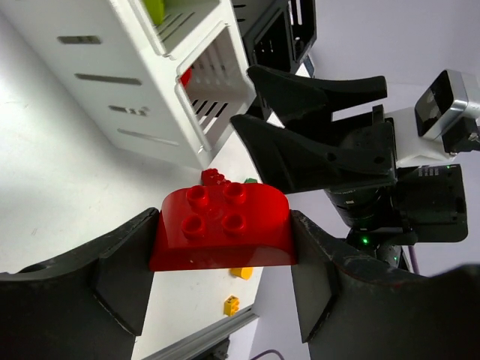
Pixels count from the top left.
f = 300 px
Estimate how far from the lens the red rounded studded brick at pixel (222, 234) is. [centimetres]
11.4cm.
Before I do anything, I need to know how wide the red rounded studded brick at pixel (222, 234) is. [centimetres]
I'd estimate 3.5cm.
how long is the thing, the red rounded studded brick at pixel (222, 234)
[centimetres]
Around 5.6cm, longest side.
